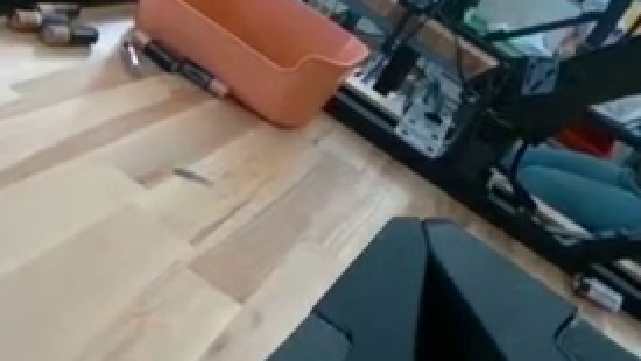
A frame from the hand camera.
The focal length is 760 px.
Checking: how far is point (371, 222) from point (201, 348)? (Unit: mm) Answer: around 253 millimetres
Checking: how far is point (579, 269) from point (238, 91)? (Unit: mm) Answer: around 378 millimetres
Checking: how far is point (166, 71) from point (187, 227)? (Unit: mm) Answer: around 226 millimetres
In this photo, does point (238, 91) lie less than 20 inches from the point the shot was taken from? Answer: no
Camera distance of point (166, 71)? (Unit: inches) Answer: around 25.2 inches
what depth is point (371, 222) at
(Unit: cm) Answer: around 60.2 centimetres
